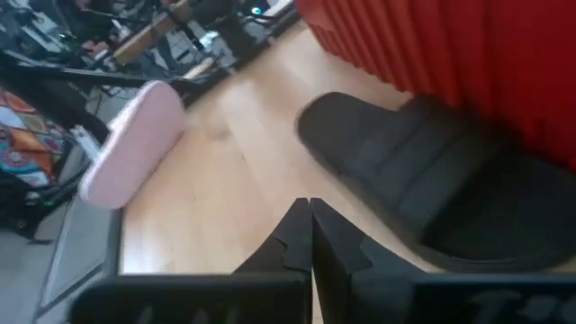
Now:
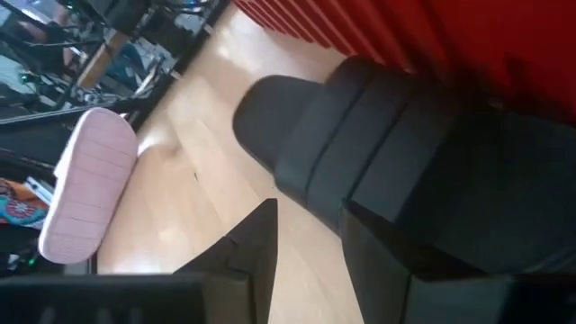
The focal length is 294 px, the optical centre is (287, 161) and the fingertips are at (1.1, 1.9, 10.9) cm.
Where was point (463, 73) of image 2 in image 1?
[495, 122]
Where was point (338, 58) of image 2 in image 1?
[393, 92]
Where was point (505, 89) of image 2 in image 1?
[528, 140]
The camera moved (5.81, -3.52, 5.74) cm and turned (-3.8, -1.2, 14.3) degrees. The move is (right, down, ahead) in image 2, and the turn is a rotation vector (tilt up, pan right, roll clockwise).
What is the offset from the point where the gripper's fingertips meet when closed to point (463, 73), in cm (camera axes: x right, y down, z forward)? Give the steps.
Match in image 1: (495, 122)
Lens distortion: small, but the shift is too small to rely on once the turn is undone
Depth ≈ 16.2 cm
Right of the camera = (x - centre x) × depth / focal length = (463 - 287) × 16.2 / 294 = 9.7 cm
Down from the camera = (y - centre y) × depth / focal length = (73 - 161) × 16.2 / 294 = -4.8 cm
Offset = (right, down, depth) - fingertips = (9.7, -4.8, 16.2) - (1.1, 1.9, 10.9) = (8.6, -6.7, 5.3) cm
Between the fingers? no
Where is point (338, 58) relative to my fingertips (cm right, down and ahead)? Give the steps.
Match in image 1: (393, 92)
Lens distortion: small
Without the rotation = (393, 92) rotated by (3.8, 1.2, -14.3) degrees = (379, 45)
Shift in x = 379 - 338 = 41 px
Pixels from centre = 379 - 287 = 92 px
Depth = (focal length × move right - pixels from centre × move ahead) / shift = (294 × 5.81 - 92 × 5.74) / 41 = (1708.14 - 528.08) / 41 = 1180.06 / 41 = 28.8 cm
Right of the camera = (x - centre x) × depth / focal length = (338 - 287) × 28.8 / 294 = 5.0 cm
Down from the camera = (y - centre y) × depth / focal length = (58 - 161) × 28.8 / 294 = -10.1 cm
Offset = (right, down, depth) - fingertips = (5.0, -10.1, 28.8) - (1.1, 1.9, 10.9) = (3.9, -12.0, 17.9) cm
Between the fingers? no
